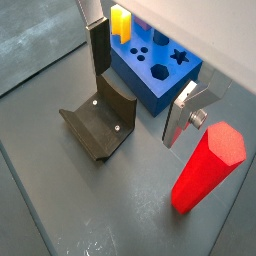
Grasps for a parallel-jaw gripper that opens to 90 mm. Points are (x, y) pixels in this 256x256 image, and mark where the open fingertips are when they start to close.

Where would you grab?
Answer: [[191, 135], [236, 186]]

